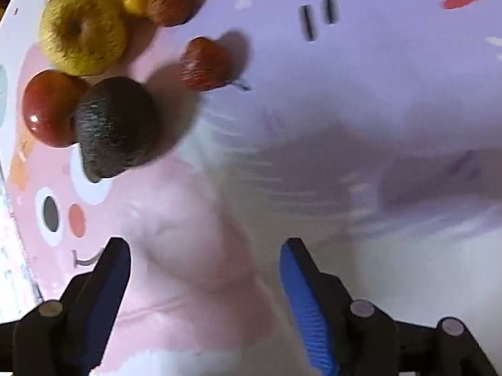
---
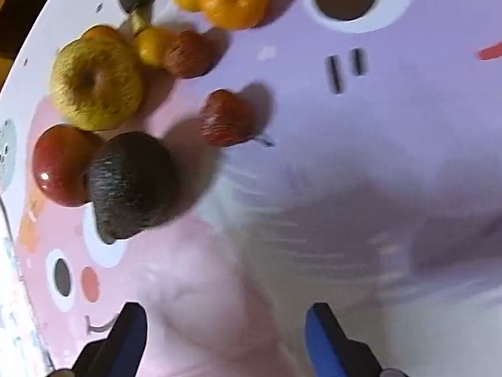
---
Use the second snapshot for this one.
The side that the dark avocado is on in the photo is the left.
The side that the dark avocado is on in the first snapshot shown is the left.
